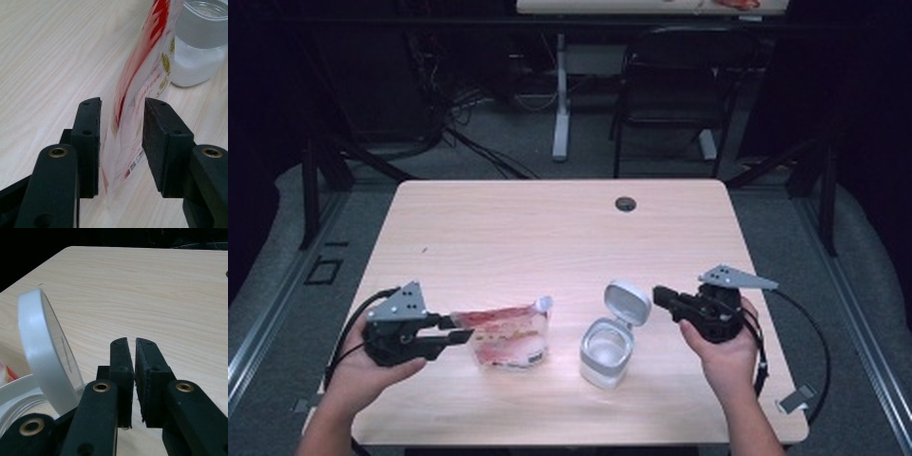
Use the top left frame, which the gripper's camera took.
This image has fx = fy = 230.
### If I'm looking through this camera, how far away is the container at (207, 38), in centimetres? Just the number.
24.2

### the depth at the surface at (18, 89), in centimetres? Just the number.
29.3

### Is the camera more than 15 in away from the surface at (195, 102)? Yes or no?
no

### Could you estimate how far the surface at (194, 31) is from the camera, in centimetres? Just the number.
23.9

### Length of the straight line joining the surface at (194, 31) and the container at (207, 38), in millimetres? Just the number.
16

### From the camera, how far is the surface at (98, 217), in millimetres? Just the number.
214

